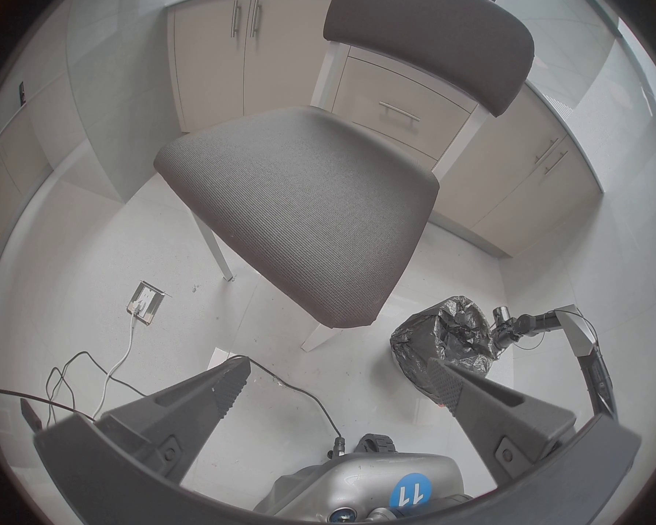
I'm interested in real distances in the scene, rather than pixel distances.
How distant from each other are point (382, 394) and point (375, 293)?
53.1 centimetres

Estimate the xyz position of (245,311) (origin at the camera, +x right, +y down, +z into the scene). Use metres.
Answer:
(-0.254, 0.149, 0.546)

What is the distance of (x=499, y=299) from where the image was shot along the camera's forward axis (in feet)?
2.741

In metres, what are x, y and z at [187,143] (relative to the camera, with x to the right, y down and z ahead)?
(-0.189, -0.161, 0.196)

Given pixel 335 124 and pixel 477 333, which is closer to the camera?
pixel 335 124

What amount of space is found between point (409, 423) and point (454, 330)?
35.7cm

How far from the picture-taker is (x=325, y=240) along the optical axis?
173 mm

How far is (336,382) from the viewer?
503 millimetres

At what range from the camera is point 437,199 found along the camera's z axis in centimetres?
79.0

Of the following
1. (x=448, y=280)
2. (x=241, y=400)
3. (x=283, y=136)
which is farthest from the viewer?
(x=448, y=280)

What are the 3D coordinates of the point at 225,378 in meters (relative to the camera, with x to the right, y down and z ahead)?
(-0.047, 0.052, 0.072)

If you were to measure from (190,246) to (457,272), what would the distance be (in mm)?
1174

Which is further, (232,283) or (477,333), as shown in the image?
(232,283)

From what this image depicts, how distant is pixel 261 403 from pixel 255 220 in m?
0.512

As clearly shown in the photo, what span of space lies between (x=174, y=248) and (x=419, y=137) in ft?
3.231

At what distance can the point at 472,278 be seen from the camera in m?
0.850

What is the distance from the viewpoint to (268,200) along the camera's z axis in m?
0.178

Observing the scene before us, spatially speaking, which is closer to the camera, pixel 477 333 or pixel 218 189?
pixel 218 189

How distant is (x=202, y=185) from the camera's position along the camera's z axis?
0.169m

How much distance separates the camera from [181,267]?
555 mm

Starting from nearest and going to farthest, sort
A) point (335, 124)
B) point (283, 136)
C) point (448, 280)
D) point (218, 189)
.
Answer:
point (218, 189) → point (283, 136) → point (335, 124) → point (448, 280)

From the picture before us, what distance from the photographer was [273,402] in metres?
0.437

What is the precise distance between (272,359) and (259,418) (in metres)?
0.171
